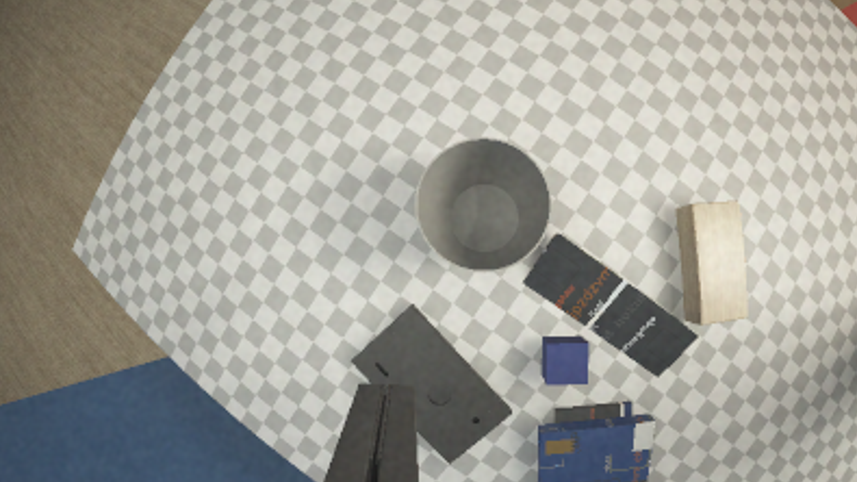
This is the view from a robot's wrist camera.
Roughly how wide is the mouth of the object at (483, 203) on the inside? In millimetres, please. 84
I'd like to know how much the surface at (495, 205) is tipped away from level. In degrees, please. 0
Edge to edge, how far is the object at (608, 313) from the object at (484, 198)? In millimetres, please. 22
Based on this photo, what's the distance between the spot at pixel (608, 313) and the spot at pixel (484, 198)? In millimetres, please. 141
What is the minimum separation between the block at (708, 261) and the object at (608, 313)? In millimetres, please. 6
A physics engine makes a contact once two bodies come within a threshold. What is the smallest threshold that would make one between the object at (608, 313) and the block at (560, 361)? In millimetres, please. 9
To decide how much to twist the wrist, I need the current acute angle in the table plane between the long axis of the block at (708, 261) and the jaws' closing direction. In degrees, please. 83
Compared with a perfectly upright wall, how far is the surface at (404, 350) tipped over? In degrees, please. 90
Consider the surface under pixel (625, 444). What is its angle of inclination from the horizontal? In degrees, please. 8
